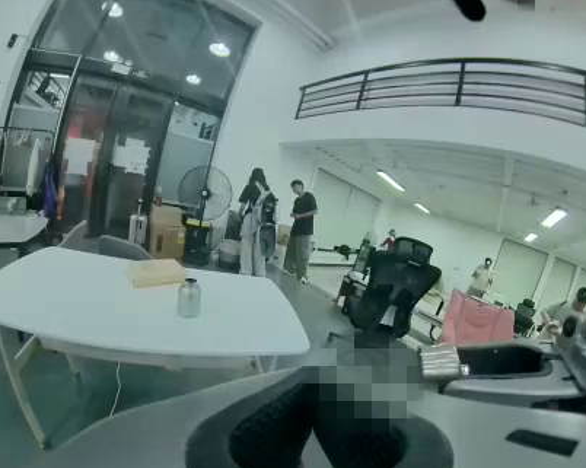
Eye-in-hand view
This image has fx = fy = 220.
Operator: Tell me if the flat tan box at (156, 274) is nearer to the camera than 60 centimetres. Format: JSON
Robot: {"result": false}
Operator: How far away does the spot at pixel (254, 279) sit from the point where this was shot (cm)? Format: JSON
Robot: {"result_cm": 108.9}
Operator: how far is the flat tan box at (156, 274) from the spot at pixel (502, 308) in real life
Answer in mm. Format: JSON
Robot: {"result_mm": 2500}
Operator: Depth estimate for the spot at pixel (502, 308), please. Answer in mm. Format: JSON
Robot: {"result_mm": 1396}
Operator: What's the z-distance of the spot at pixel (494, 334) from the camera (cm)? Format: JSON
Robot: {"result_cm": 132.7}
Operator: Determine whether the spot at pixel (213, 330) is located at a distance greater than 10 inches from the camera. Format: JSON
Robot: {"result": true}
